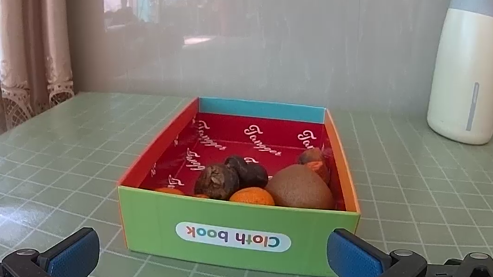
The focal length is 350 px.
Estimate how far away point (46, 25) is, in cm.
65.0
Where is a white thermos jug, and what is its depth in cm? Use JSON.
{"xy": [469, 65], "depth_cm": 42.2}
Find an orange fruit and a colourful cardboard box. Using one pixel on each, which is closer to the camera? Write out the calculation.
Orange fruit: pixel (260, 192), depth ≈ 27.2 cm
Colourful cardboard box: pixel (215, 232), depth ≈ 23.0 cm
Comparison: 23.0 < 27.2
Closer to the camera: colourful cardboard box
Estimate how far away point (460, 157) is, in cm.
41.6
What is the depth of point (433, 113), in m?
0.499
